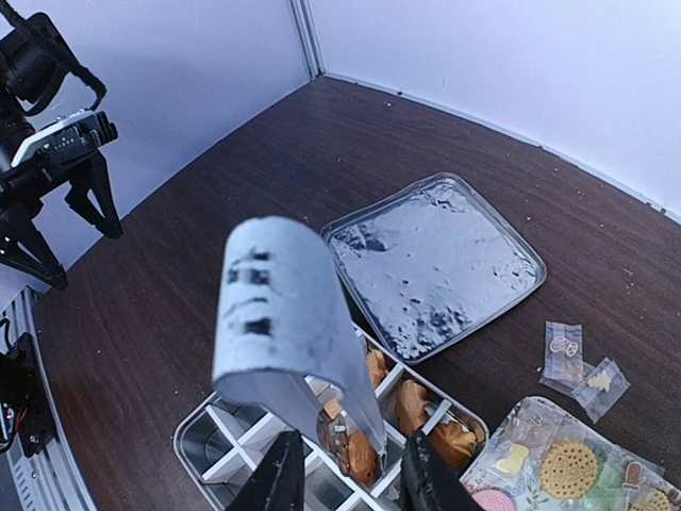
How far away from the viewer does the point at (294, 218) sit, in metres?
Approx. 0.441 metres
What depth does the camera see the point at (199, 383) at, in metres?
Approx. 0.328 metres
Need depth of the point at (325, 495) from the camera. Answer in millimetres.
Approx. 244 millimetres
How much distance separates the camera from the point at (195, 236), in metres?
Approx. 0.455 metres
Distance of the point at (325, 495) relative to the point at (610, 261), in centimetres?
Approx. 37.0 centimetres
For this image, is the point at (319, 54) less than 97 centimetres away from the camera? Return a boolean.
True
